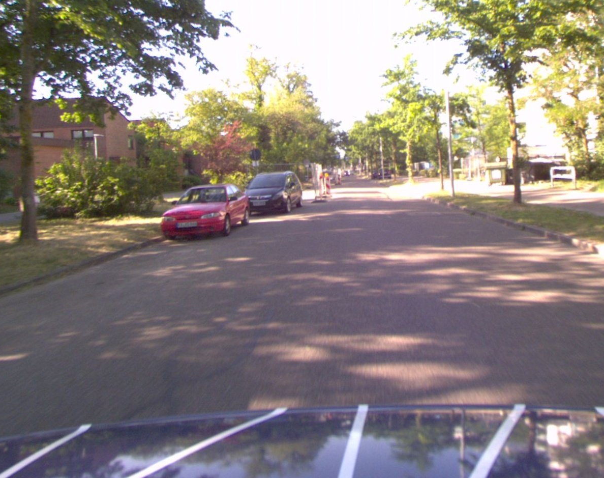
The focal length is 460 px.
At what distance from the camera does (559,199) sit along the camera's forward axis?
17.2 meters

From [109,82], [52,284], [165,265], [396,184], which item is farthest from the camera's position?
[396,184]

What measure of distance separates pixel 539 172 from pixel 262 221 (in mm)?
17240

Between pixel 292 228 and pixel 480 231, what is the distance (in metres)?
5.51

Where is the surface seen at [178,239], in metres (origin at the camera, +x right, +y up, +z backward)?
(-2.92, 0.05, -12.02)

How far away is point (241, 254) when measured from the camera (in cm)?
1007

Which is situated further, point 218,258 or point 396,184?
point 396,184

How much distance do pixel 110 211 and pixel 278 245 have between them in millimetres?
10582

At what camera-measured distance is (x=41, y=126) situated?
136 ft

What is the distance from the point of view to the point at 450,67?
43.1 ft

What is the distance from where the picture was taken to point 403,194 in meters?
28.7

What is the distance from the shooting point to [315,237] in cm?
1163

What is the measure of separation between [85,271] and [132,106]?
874cm

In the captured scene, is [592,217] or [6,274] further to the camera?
[592,217]

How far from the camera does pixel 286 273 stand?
804cm

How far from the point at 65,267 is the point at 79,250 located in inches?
68.2

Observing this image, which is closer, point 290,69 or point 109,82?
point 109,82

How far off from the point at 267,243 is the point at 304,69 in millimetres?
40010

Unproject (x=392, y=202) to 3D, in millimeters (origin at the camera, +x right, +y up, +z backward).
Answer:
(4496, 1739, -21930)

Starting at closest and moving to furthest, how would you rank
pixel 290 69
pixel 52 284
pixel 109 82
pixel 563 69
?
1. pixel 52 284
2. pixel 109 82
3. pixel 563 69
4. pixel 290 69

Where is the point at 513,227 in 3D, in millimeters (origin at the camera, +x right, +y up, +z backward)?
(5519, 281, -11409)

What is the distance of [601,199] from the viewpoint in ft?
51.5

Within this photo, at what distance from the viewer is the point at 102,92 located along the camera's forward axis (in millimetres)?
15975
